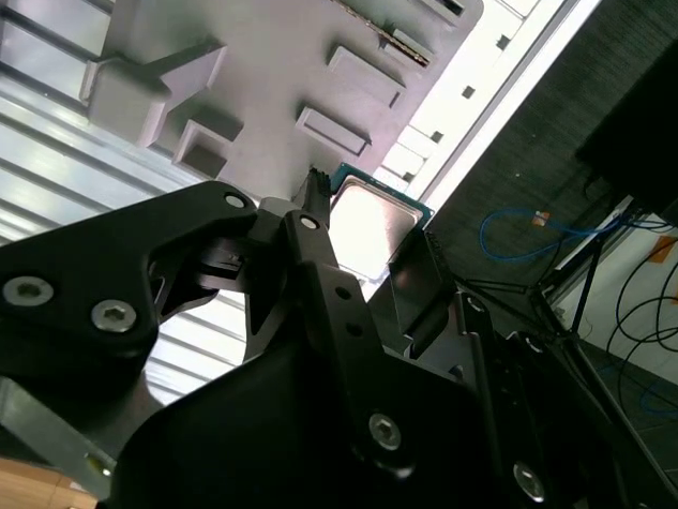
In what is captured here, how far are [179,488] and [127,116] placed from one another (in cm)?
17.7

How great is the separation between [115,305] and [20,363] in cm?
1.4

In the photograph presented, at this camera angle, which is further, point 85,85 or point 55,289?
point 85,85

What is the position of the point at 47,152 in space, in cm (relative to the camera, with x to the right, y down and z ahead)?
(-24.1, -8.4, 34.6)

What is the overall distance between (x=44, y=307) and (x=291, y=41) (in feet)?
0.923

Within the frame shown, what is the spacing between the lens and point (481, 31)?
298 mm

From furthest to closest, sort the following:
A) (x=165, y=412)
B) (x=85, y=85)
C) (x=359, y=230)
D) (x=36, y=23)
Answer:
(x=36, y=23) > (x=85, y=85) > (x=359, y=230) > (x=165, y=412)

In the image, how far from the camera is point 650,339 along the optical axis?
1410 mm

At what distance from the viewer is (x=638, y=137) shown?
106.6 centimetres

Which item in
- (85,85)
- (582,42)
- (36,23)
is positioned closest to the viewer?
(85,85)

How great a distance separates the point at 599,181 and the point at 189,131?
1327 mm

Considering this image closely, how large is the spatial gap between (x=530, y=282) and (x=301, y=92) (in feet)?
4.440

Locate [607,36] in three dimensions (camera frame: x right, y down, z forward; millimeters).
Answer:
(675, -546, 1051)

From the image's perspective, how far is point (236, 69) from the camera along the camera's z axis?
305 mm

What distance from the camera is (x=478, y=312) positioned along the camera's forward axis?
0.393 ft

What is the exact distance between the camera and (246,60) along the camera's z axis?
30.2 cm

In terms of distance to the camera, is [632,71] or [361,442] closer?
[361,442]

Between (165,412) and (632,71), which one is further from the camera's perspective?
(632,71)

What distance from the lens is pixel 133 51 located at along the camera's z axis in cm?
29.9

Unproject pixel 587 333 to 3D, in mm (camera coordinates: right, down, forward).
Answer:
(820, 261, 1394)

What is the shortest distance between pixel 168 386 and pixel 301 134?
0.342 metres

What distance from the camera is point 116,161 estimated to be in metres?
0.350

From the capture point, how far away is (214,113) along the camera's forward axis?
320 mm
